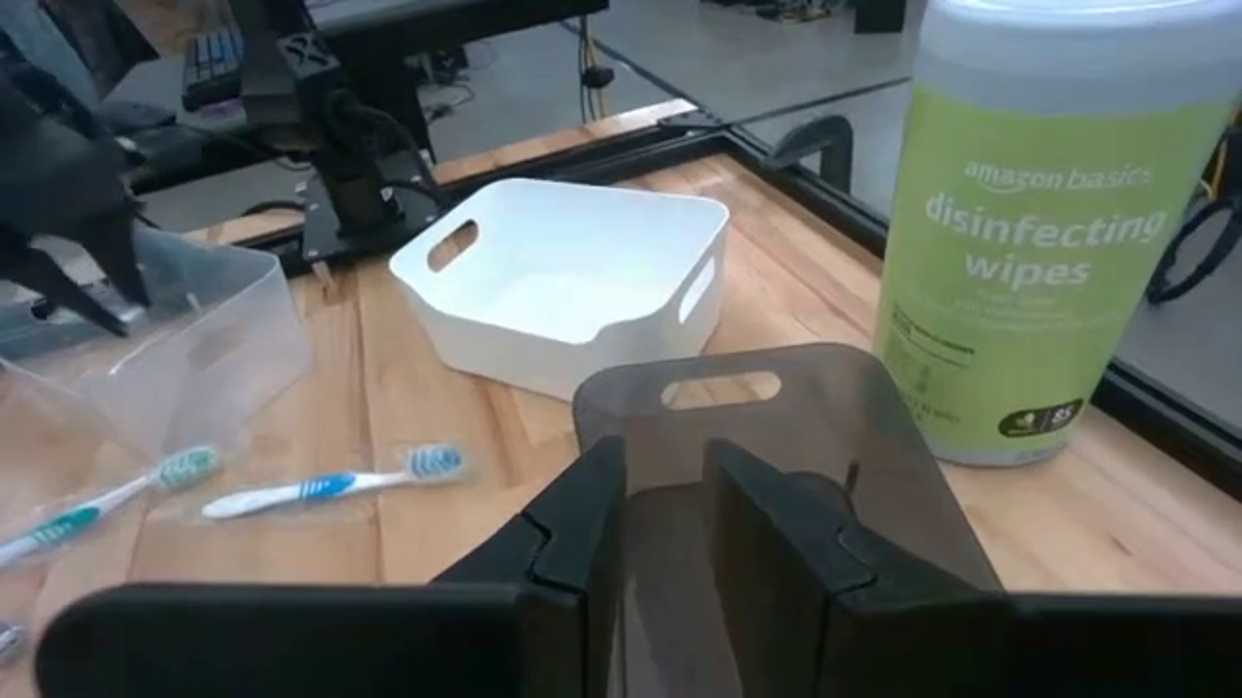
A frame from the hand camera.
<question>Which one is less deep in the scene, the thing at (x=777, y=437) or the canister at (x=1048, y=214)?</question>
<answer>The canister</answer>
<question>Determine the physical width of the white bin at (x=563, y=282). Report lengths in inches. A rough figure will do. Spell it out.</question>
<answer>Eight inches</answer>
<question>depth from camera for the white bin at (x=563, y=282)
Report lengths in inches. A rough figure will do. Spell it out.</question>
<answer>Twenty inches</answer>
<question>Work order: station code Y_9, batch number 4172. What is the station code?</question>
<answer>Y_9</answer>
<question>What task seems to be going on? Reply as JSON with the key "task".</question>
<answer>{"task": "sorting items into bins with robot grippers"}</answer>
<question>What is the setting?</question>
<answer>It is a wooden workbench in an indoor workspace with a grey floor.</answer>
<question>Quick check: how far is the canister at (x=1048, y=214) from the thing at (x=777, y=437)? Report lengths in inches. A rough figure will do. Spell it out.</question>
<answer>Six inches</answer>
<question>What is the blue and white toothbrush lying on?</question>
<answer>The wooden tabletop</answer>
